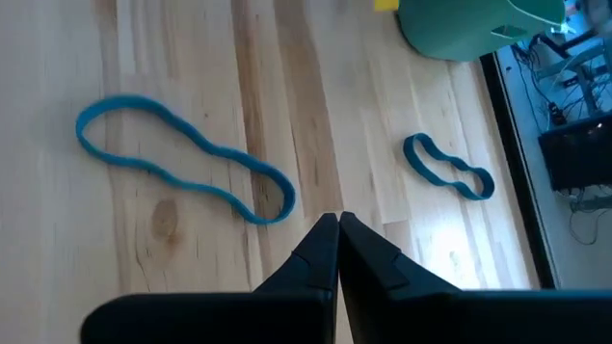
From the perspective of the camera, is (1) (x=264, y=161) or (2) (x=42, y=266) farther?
(1) (x=264, y=161)

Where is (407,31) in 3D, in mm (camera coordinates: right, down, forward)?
(127, -176, 388)

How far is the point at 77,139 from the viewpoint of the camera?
0.652 feet

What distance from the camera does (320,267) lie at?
0.217ft

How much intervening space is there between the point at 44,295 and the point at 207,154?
12.6 cm

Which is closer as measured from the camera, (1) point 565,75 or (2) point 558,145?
(2) point 558,145

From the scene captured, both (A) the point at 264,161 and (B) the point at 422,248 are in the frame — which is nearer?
(A) the point at 264,161

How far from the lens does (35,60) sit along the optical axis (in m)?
0.197

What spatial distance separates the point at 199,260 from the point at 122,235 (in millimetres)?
51

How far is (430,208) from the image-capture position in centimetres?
35.2

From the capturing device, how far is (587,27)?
2.786m

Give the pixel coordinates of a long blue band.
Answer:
(180, 172)

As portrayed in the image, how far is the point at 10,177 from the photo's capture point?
0.586 ft

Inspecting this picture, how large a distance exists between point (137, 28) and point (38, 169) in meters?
0.120

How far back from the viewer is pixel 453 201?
37.6 cm

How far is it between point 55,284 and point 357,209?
228 millimetres

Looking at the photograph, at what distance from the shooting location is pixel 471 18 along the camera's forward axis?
1.081 ft

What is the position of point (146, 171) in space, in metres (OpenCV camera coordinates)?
(-0.109, -0.001, 0.215)
